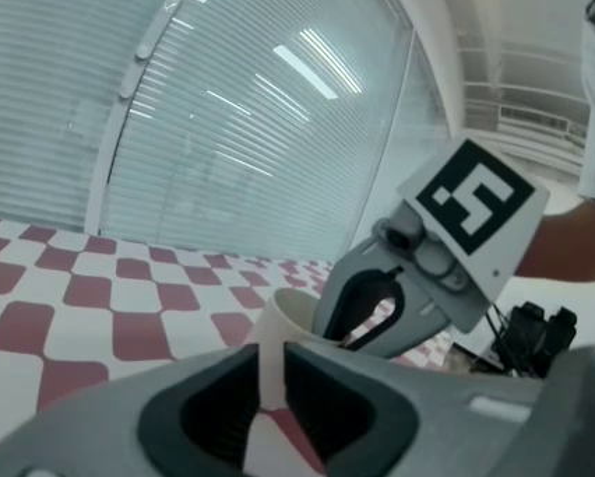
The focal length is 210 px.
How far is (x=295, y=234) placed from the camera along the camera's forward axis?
2.701 feet

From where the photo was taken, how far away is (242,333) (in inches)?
11.31

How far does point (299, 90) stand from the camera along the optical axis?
2.043ft

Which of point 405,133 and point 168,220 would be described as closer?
point 168,220

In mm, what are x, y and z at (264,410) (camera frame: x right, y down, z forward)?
(-28, 178, 180)

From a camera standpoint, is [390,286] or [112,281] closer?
[390,286]

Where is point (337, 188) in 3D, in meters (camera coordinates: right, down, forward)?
(0.177, -0.220, 0.917)

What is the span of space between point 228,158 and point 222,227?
0.200m

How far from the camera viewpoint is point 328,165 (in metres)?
0.832

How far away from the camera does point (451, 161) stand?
117 mm

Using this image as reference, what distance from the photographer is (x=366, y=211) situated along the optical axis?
1.158 m

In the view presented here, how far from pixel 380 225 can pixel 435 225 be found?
51 millimetres

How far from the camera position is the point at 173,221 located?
1.597 ft

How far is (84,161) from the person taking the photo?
0.972 ft

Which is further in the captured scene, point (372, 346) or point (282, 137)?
point (282, 137)

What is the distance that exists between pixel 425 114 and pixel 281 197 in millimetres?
1484

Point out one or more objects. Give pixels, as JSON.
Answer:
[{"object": "glass wall", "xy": [268, 53]}]

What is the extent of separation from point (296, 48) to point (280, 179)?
1.471 feet
